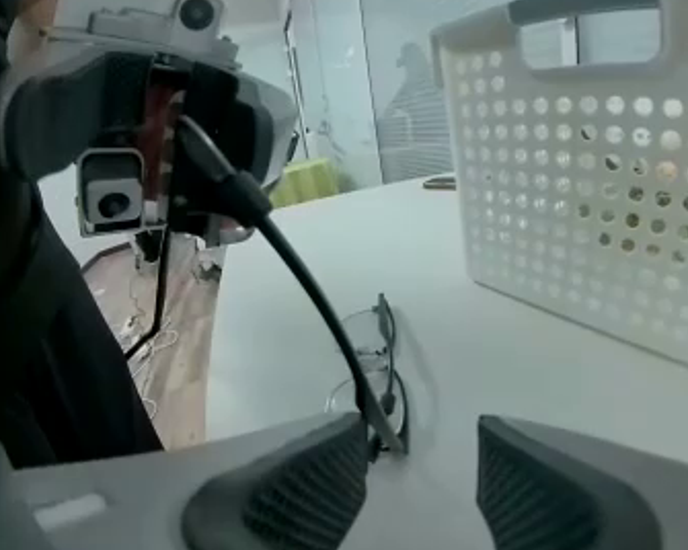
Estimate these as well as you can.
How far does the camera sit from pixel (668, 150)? 3.7 inches
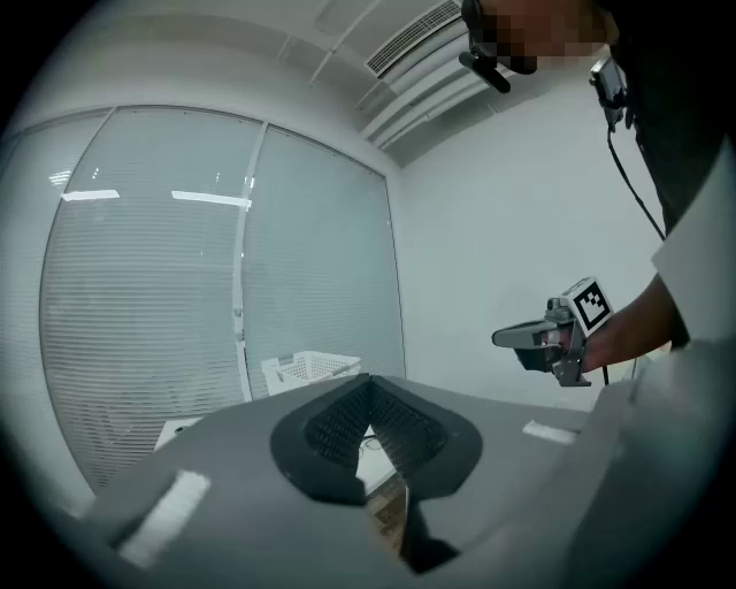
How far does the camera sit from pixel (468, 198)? 39.9 inches
